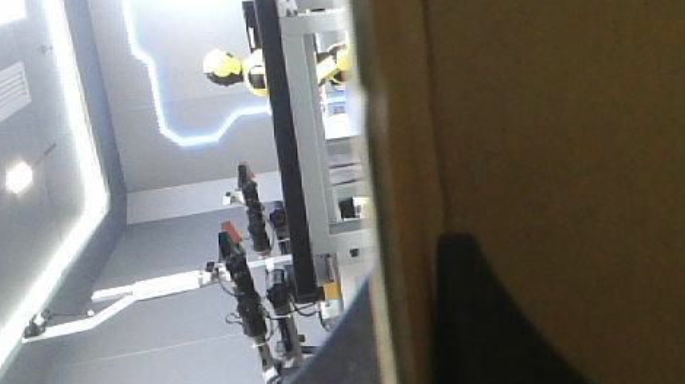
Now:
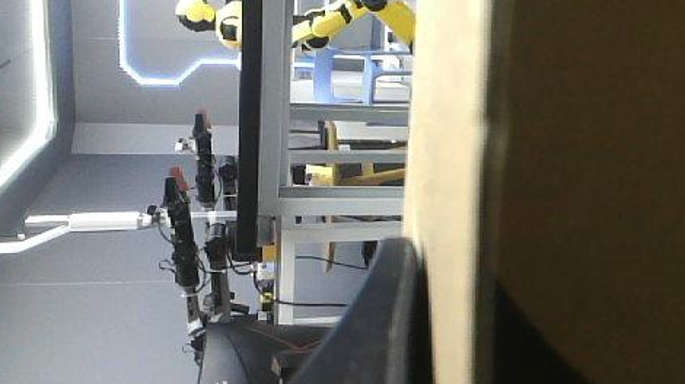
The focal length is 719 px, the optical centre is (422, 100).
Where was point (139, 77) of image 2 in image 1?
[180, 140]
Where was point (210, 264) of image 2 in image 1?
[275, 310]
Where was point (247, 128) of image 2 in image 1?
[288, 171]
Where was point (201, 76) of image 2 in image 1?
[239, 128]
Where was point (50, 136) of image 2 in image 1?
[105, 210]
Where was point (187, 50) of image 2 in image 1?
[221, 105]
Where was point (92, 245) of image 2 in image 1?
[160, 310]
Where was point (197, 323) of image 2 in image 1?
[272, 371]
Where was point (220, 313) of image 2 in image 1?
[293, 357]
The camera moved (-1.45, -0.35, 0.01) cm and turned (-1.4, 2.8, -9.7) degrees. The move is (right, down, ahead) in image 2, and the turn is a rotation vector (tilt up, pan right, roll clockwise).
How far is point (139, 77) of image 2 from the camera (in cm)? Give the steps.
Match in image 1: (180, 140)
Lens distortion: small
Corrected for the turn = (180, 140) rotated by (1.4, -2.8, 9.7) degrees = (139, 78)
Parallax in y = 78 − 77 = 1 px, too small to triangulate
Depth by eye ≈ 600.3 cm
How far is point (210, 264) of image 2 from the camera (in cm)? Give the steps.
Match in image 1: (275, 310)
Lens distortion: small
Corrected for the turn = (275, 310) rotated by (1.4, -2.8, 9.7) degrees = (207, 263)
Parallax in x = 207 − 210 = -3 px, too small to triangulate
Depth by eye ≈ 277.2 cm
